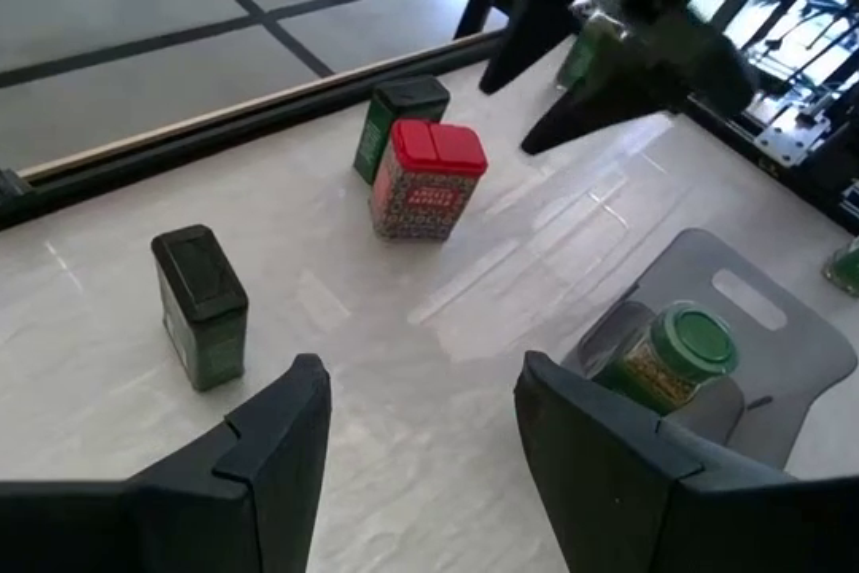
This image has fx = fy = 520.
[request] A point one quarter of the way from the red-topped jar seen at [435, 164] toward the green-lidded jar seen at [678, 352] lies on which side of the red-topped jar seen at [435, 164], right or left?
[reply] right
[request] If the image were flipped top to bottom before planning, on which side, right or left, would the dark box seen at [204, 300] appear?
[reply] left
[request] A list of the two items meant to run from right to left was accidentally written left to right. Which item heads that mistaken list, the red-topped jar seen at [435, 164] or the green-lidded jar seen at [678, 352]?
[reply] the red-topped jar
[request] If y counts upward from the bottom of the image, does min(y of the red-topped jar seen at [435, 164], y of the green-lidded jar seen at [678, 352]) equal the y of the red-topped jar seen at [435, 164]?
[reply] no
